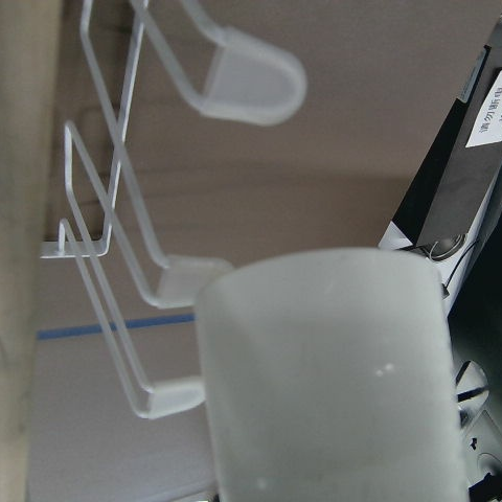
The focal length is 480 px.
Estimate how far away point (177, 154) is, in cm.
30.0
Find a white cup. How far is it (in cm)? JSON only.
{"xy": [325, 344], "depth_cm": 11.4}
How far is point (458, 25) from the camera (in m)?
0.33
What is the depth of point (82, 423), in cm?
44.1
